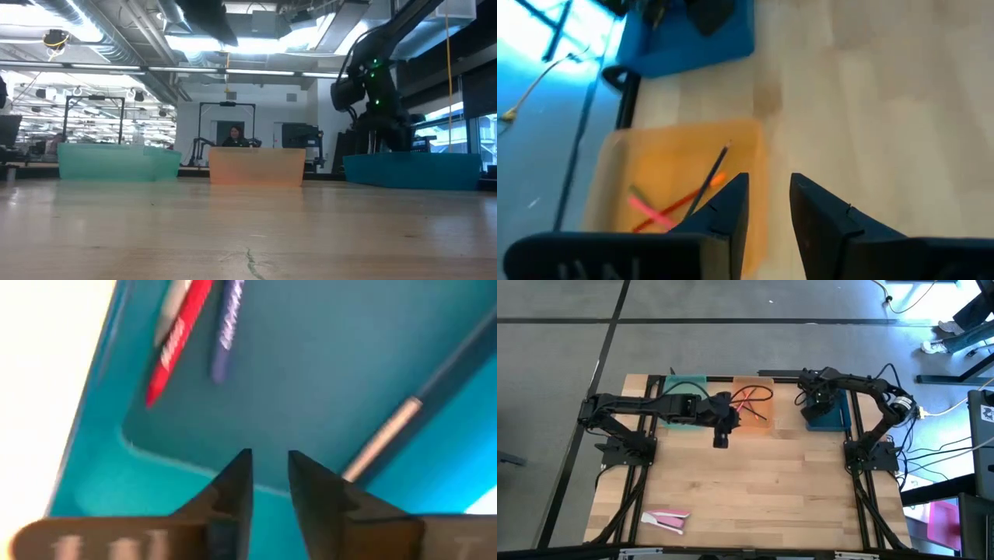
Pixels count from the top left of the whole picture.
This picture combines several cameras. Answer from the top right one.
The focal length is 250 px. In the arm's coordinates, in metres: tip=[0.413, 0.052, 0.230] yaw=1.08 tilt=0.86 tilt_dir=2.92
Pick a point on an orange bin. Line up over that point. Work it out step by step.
Orange bin: at (636, 168)
Going straight down, the gripper lands at: (812, 239)
Offset right in the image ≈ -0.281 m
Offset up in the image ≈ 0.122 m
Image right, in the arm's axes = (cos(yaw), sin(yaw)) = (cos(1.08), sin(1.08)) = (0.471, 0.882)
Image up, in the arm's axes = (-sin(yaw), cos(yaw)) = (-0.882, 0.471)
Move = offset right × image right + offset up × image up = -0.281 × (0.471, 0.882) + 0.122 × (-0.882, 0.471) = (-0.240, -0.190) m
Goal = tip + move = (0.413, 0.052) + (-0.240, -0.190) = (0.173, -0.138) m
Distance to move = √((-0.240)² + (-0.190)²) = 0.306 m
Lined up before moving (within 0.02 m)? 0.306 ≥ 0.02, so no
